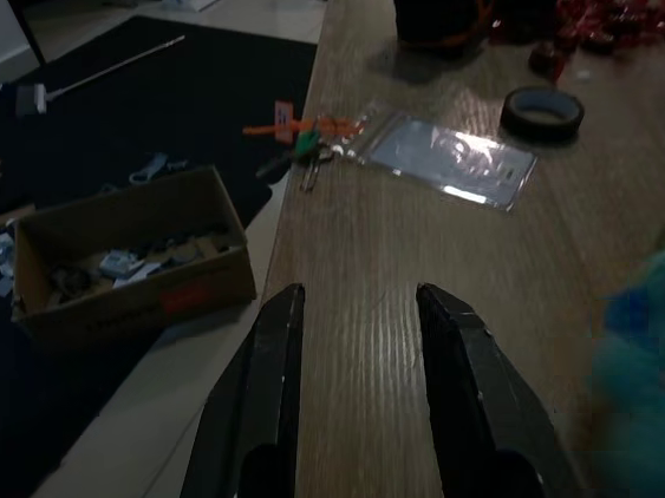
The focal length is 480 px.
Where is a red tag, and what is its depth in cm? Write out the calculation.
Position in the image: (183, 299)
Opposite edges: (163, 305), (208, 290)
Span in pixels = sqrt((208 - 163)^2 + (305 - 290)^2) = 47 px
True span: about 9.2 cm
Depth = focal length * true span / span in pixels = 480 * 9.2 / 47 = 94.0 cm
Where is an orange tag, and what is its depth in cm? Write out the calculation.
Position in the image: (284, 107)
Opposite edges: (284, 102), (284, 142)
Span in pixels = 142 - 102 = 40 px
True span: about 2.5 cm
Depth = focal length * true span / span in pixels = 480 * 2.5 / 40 = 30.0 cm
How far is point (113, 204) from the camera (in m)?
1.023
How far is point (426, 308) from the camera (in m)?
0.106
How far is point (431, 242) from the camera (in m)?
0.234
